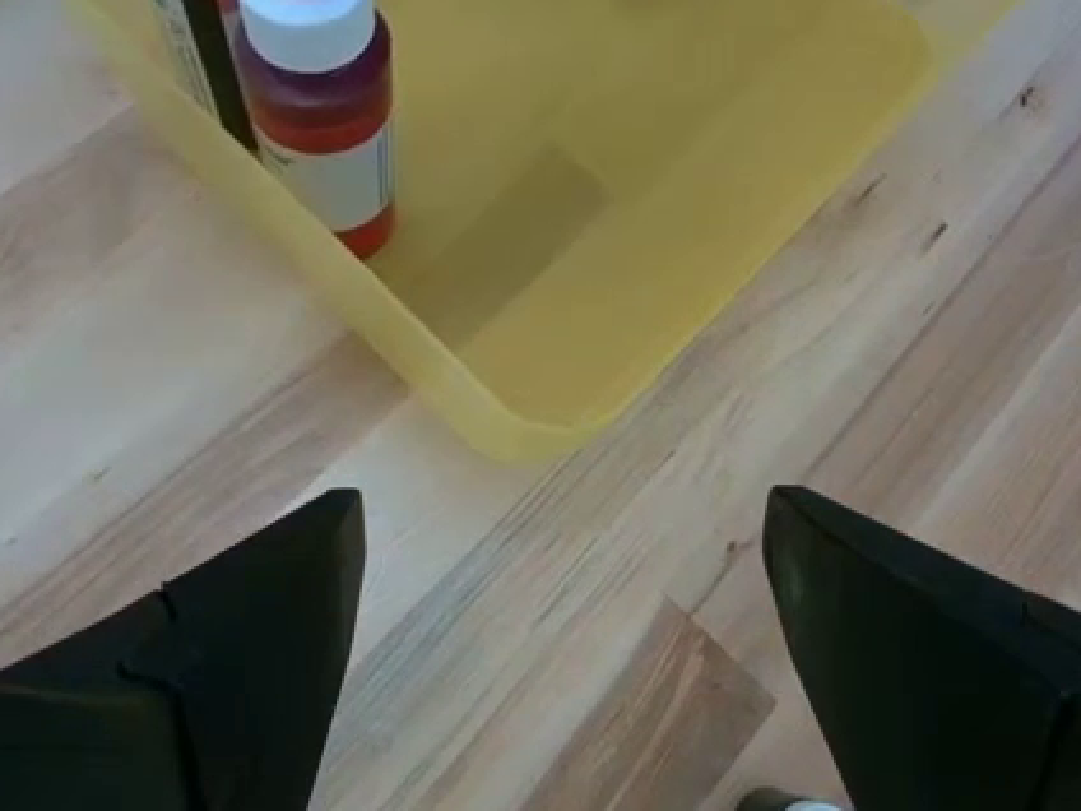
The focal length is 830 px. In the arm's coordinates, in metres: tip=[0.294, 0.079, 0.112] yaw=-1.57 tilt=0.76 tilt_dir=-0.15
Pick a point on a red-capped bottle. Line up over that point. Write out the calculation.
Red-capped bottle: at (312, 44)
Where the gripper would land: (471, 632)
Gap right in the image ~ -0.044 m
Gap up in the image ~ 0.099 m
Image right, in the arm's axes = (cos(yaw), sin(yaw)) = (cos(-1.57), sin(-1.57)) = (0.001, -1.000)
Image up, in the arm's axes = (-sin(yaw), cos(yaw)) = (1.000, 0.001)
Move = gap right * image right + gap up * image up = -0.044 * (0.001, -1.000) + 0.099 * (1.000, 0.001) = (0.099, 0.044) m
Target = tip + move = (0.294, 0.079) + (0.099, 0.044) = (0.393, 0.123) m
Length of the move = sqrt(0.099**2 + 0.044**2) = 0.108 m
Lined up already (within 0.02 m)? 0.108 >= 0.02, so no
